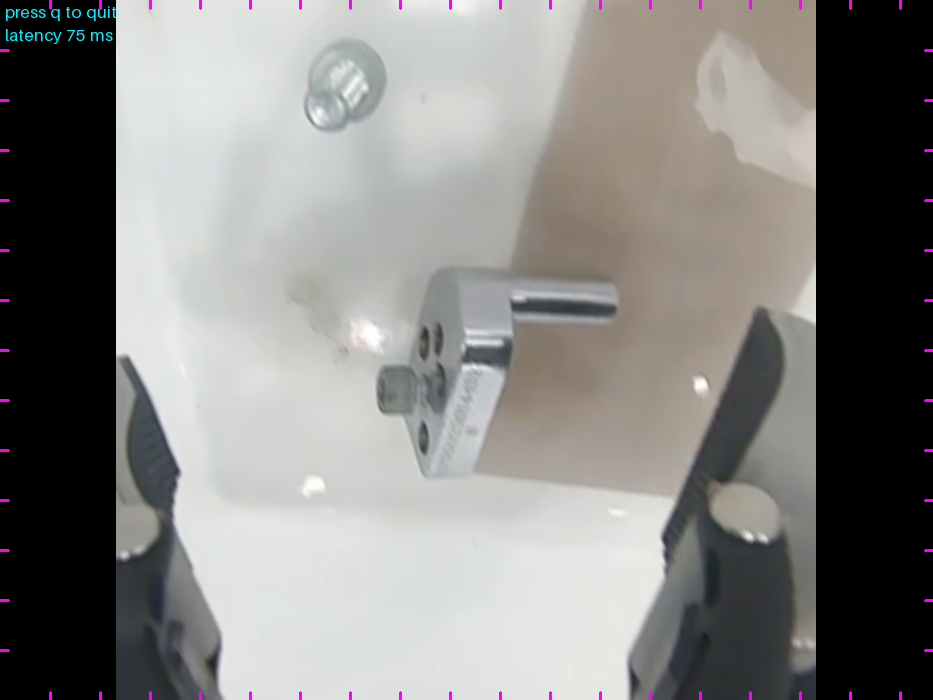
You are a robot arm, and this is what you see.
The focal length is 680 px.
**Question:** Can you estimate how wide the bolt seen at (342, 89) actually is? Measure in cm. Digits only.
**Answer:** 1.3

